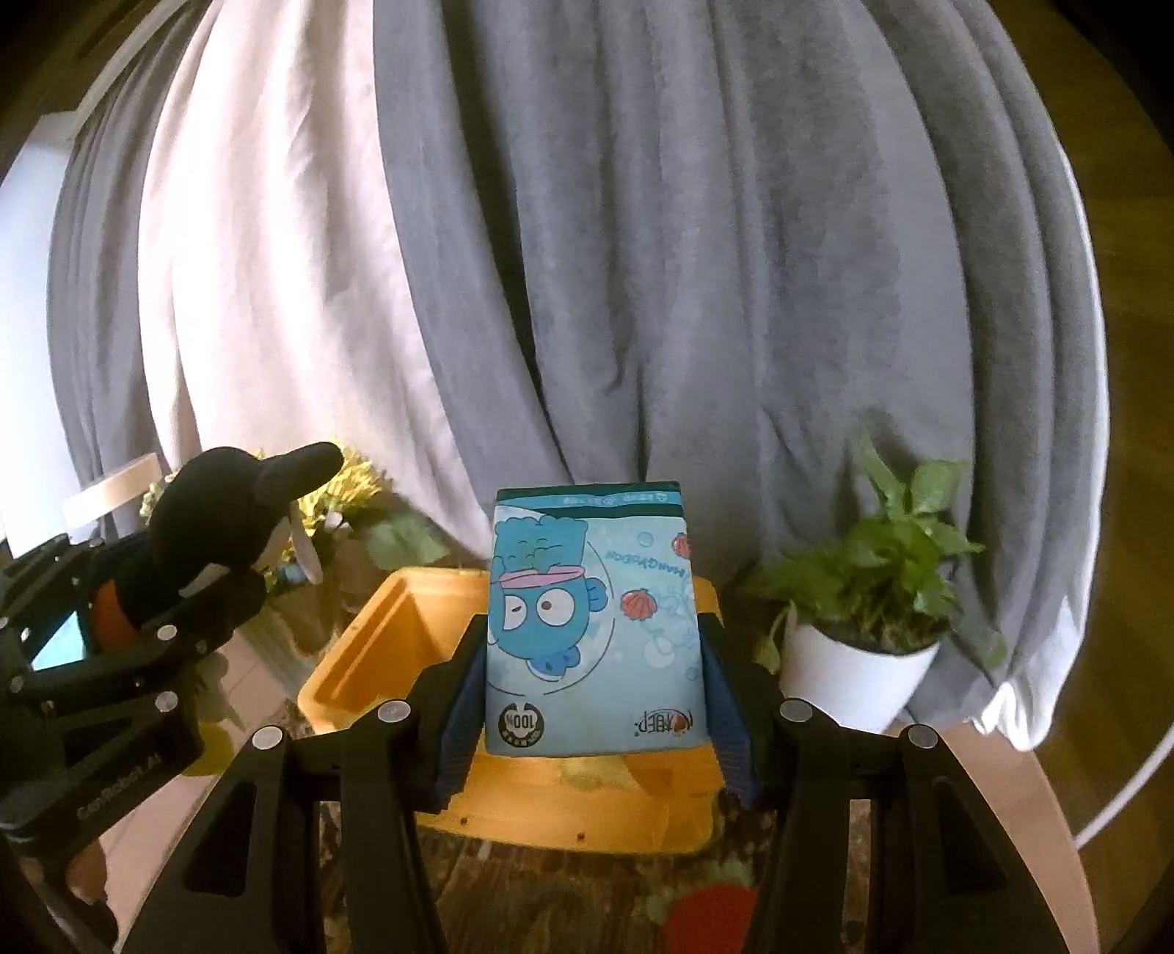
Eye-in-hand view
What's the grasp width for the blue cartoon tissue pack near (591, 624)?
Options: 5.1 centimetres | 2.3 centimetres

5.1 centimetres

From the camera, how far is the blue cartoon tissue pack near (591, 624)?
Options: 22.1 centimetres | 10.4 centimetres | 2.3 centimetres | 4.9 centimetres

10.4 centimetres

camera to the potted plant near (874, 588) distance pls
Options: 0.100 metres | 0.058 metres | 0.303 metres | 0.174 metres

0.303 metres

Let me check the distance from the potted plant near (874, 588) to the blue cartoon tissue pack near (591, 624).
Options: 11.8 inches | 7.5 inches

11.8 inches

